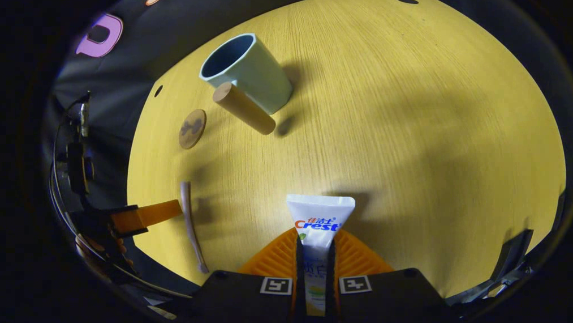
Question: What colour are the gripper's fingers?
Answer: The gripper's fingers are orange.

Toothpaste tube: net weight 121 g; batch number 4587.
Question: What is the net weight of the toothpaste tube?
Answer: The toothpaste tube has a net weight of 121 g.

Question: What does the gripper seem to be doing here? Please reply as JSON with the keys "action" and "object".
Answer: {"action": "gripping", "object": "toothpaste tube"}

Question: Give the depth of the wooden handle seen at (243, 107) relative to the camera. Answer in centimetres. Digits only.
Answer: 15.4

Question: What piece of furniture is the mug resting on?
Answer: A wooden table

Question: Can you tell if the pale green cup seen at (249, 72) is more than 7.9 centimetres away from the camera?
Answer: Yes

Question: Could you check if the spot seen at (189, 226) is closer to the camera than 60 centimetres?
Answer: Yes

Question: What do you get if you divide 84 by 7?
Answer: Dividing 84 by 7 gives 12.

